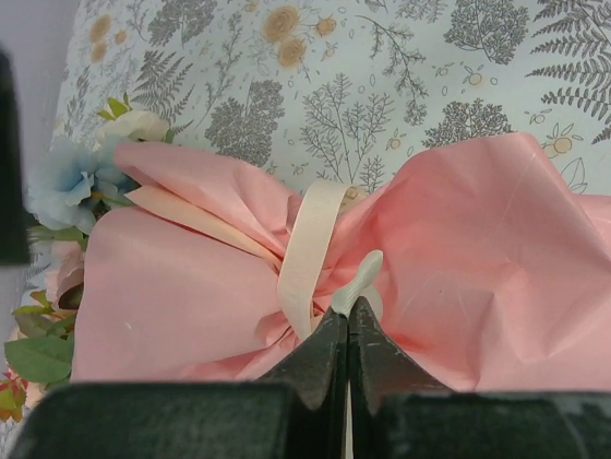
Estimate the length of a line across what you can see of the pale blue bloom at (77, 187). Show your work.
Actual size: about 6.0 cm
Edge pixels: (76, 226), (79, 144)
Size in the image = sqrt((79 - 76)^2 + (226 - 144)^2) = 82 px
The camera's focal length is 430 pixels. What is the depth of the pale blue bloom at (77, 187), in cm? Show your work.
Distance from the camera = focal length * actual size / size in the image = 430 * 6.0 / 82 = 31.5 cm
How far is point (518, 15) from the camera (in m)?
0.303
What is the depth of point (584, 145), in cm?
26.3
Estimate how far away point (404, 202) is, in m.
0.233
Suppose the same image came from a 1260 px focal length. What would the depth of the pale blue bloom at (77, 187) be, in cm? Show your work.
Distance from the camera = focal length * actual size / size in the image = 1260 * 6.0 / 82 = 92.2 cm
